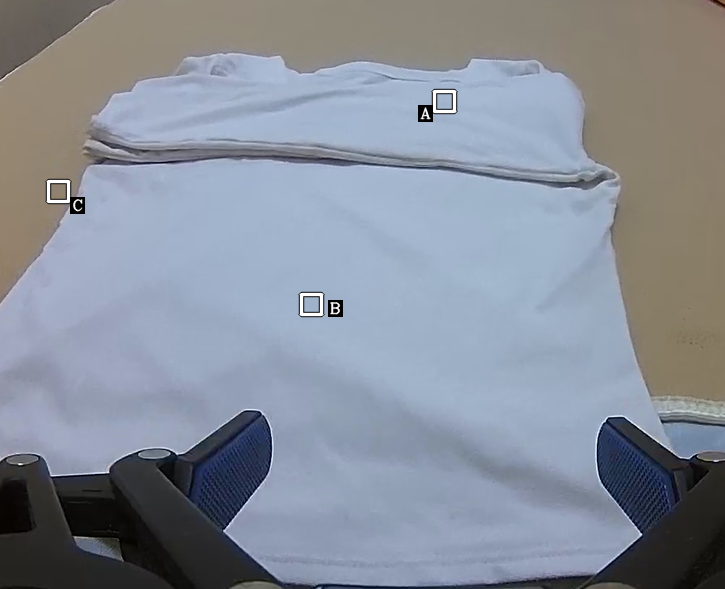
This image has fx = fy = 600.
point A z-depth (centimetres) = 62.0
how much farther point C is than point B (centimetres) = 13.1
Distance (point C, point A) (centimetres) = 41.1
